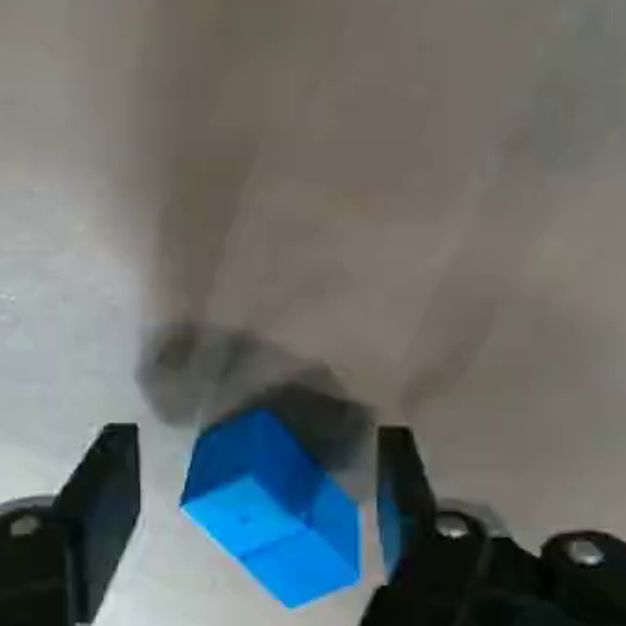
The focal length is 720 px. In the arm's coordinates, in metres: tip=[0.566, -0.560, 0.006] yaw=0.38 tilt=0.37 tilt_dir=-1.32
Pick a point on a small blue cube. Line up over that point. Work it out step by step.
Small blue cube: at (266, 503)
Where the gripper would land: (260, 458)
Error right in the image: about 0.003 m
Error up in the image: about 0.003 m
Image right, in the arm's axes = (cos(yaw), sin(yaw)) = (cos(0.38), sin(0.38)) = (0.929, 0.371)
Image up, in the arm's axes = (-sin(yaw), cos(yaw)) = (-0.371, 0.929)
Move = error right * image right + error up * image up = 0.003 * (0.929, 0.371) + 0.003 * (-0.371, 0.929) = (0.002, 0.004) m
New position = tip + move = (0.566, -0.560) + (0.002, 0.004) = (0.568, -0.556) m
Distance to move = sqrt(0.002^2 + 0.004^2) = 0.004 m
Lined up to begin with (within 0.02 m)? 0.004 < 0.02, so yes
